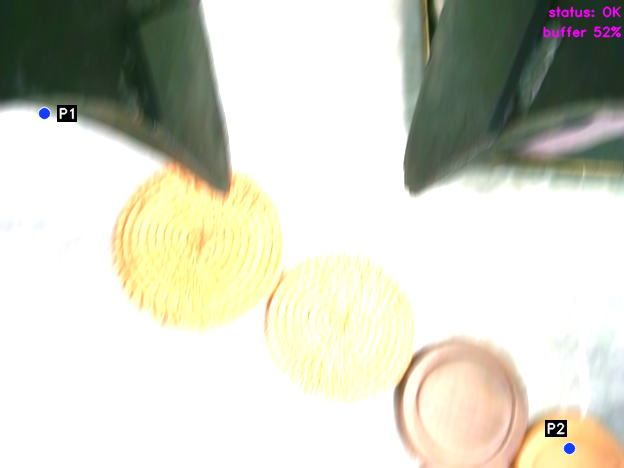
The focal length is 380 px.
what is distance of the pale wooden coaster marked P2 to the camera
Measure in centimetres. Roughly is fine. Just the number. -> 25
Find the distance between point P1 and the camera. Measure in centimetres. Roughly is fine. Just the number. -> 25
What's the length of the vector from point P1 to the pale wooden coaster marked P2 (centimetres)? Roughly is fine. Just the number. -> 41
